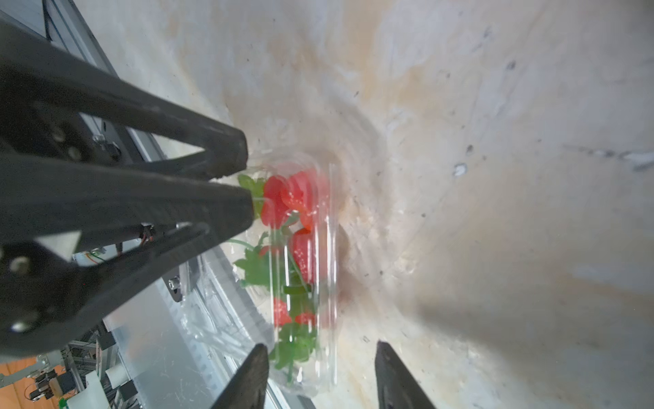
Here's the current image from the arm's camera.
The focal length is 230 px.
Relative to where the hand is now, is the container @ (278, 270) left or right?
left
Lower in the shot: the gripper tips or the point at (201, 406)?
the point at (201, 406)
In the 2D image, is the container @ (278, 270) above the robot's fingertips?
yes
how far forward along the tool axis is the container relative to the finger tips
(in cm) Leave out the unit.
2.4
